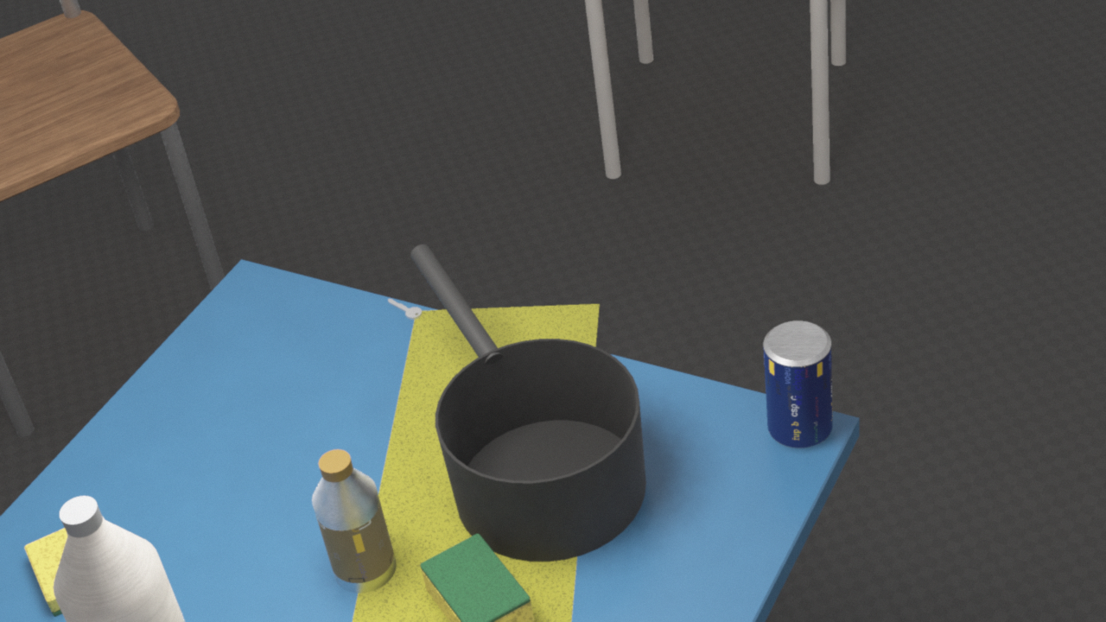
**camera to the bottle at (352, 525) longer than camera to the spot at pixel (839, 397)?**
Nope.

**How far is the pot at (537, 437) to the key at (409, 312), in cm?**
27 centimeters.

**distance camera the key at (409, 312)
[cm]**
198 centimeters.

